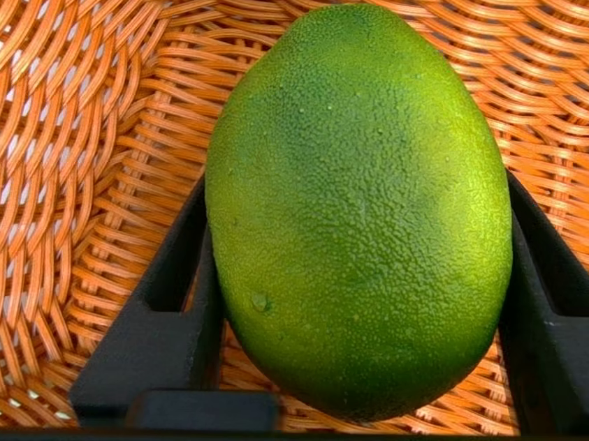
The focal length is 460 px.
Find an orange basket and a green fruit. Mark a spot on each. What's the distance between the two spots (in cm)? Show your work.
Orange basket: pixel (61, 49), depth ≈ 12.4 cm
Green fruit: pixel (360, 202), depth ≈ 8.1 cm
Difference in the image plane ≈ 8.8 cm
Depth difference = 12.4 − 8.1 = 4.3 cm
Straight-line distance = √(difference in the image plane² + depth difference²) = √(8.8² + 4.3²) = 9.8 cm
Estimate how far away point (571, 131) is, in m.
0.155
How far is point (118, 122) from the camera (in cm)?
14.9
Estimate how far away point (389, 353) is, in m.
0.083
